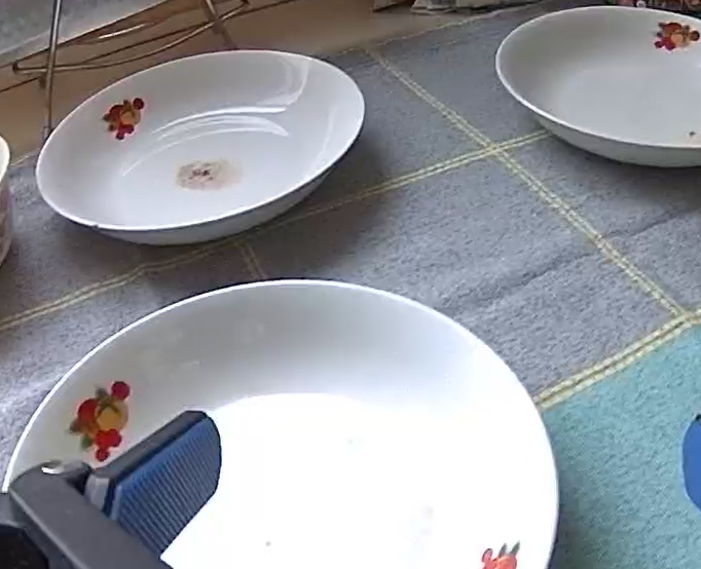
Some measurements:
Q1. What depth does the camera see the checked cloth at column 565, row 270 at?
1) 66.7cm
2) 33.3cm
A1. 2)

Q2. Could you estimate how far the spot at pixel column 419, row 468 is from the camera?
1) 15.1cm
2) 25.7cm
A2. 2)

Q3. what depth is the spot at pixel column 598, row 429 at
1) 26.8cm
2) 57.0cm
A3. 1)

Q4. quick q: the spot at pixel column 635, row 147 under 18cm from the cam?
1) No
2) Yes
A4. 1)

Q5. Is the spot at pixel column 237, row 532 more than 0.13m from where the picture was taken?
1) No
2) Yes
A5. 2)

